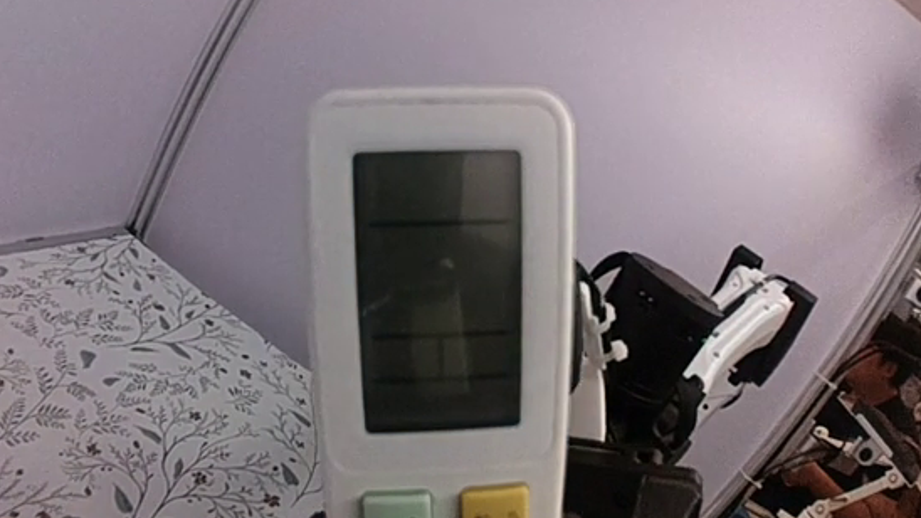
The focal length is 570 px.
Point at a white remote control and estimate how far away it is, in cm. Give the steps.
Location: (442, 207)
Edges: (315, 375), (568, 375)
Span in the image = 568 - 315 = 253 px
Real span ≈ 3.6 cm
Depth = focal length * real span / span in the image = 570 * 3.6 / 253 = 8.1 cm
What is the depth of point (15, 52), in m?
0.48
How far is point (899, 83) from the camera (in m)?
0.62
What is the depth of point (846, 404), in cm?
63.6
